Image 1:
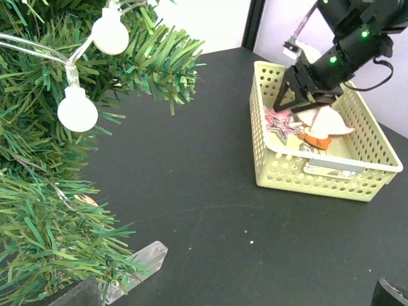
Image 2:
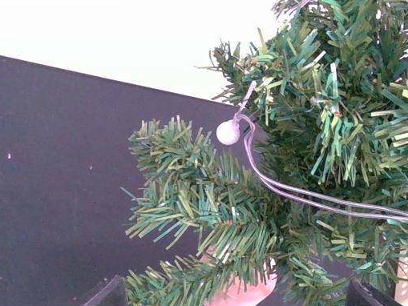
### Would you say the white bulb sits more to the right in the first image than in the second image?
no

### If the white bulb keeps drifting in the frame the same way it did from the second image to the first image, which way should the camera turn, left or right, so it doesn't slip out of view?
left

